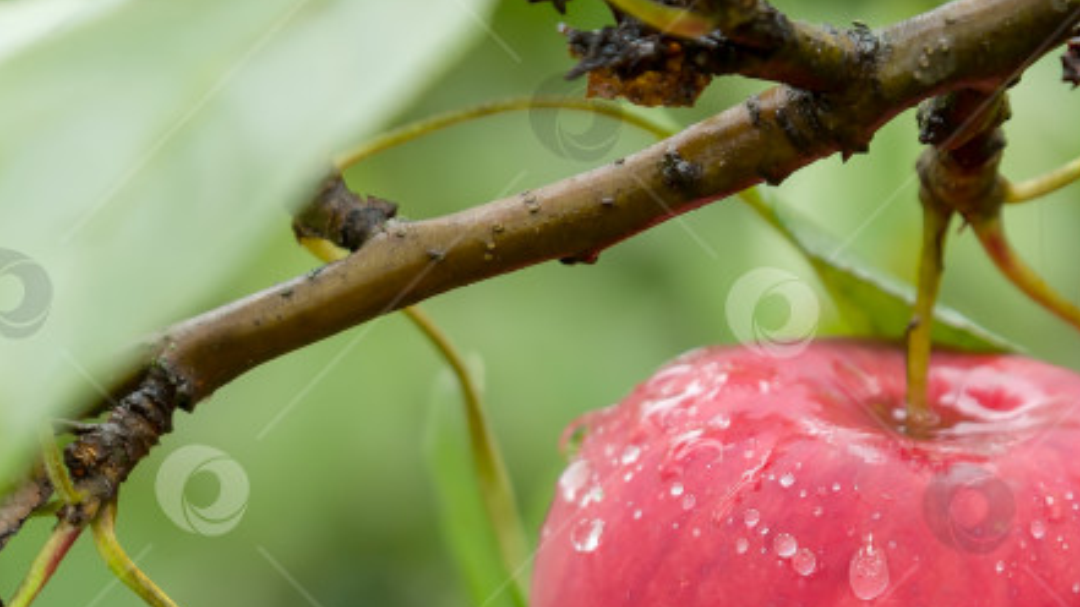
the small branch knot at (963, 152)_width: 0.8 cm
approx. length of the small branch knot at (963, 152): 1.2 cm
